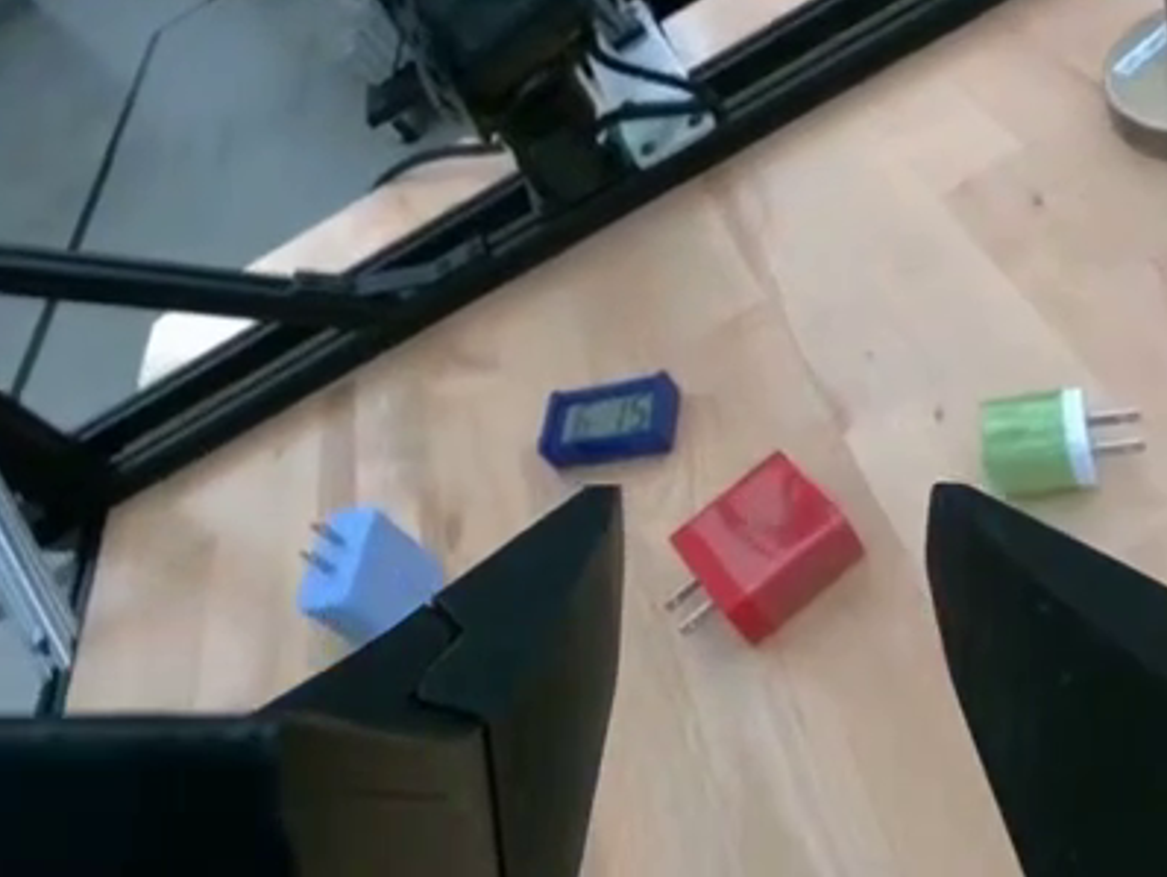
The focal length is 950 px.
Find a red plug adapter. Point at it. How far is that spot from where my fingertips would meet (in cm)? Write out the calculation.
Where the fingertips would meet: at (773, 519), depth ≈ 10.9 cm
Red plug adapter: at (766, 547), depth ≈ 34.0 cm
Forward = object depth − fingertip depth = 34.0 − 10.9 = 23.1 cm
Right of the fingertips ≈ 2.0 cm
Down from the fingertips ≈ 4.9 cm
Distance = √(forward² + right² + down²) = √(23.1² + 2.0² + 4.9²) = 23.7 cm
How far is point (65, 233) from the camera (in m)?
3.054
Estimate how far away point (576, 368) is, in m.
0.487
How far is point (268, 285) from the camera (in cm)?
52.7
